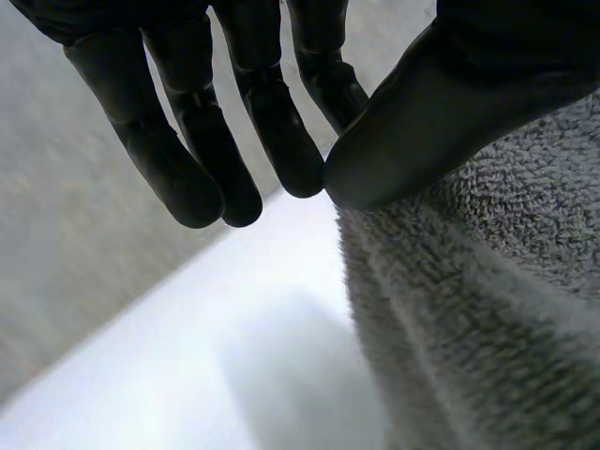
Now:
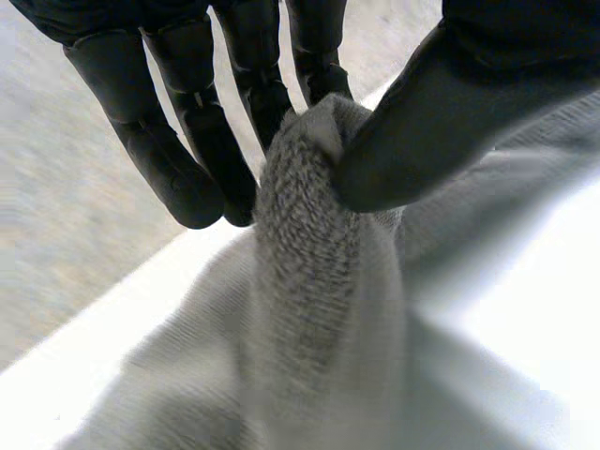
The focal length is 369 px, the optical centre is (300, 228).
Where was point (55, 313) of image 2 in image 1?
[117, 298]
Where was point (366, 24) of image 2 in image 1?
[412, 19]
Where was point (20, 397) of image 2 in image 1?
[112, 378]
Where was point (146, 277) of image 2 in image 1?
[210, 264]
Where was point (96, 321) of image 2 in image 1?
[167, 306]
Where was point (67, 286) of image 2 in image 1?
[128, 272]
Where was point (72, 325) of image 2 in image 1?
[138, 310]
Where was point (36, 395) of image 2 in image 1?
[132, 376]
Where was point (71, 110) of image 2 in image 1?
hidden
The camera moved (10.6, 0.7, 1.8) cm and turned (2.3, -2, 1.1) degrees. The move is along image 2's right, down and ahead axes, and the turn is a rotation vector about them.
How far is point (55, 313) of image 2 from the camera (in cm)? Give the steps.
In image 1: (117, 298)
Lens distortion: small
With the camera's turn undone = (117, 298) rotated by (-2.3, 2, -1.1) degrees = (133, 316)
Disparity in x = 133 - 55 = 78 px
Pixels from centre = 133 - 300 = -167 px
Depth = (focal length * move right - pixels from centre * move ahead) / disparity = (369 * 10.6 - (-167) * 1.8) / 78 = (3911.4 - (-300.6)) / 78 = 4212 / 78 = 54.0 cm
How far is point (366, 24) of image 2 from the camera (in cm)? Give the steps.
In image 1: (412, 19)
Lens distortion: small
With the camera's turn undone = (412, 19) rotated by (-2.3, 2, -1.1) degrees = (420, 34)
Disparity in x = 420 - 366 = 54 px
Pixels from centre = 420 - 300 = 120 px
Depth = (focal length * move right - pixels from centre * move ahead) / disparity = (369 * 10.6 - 120 * 1.8) / 54 = (3911.4 - 216) / 54 = 3695.4 / 54 = 68.4 cm
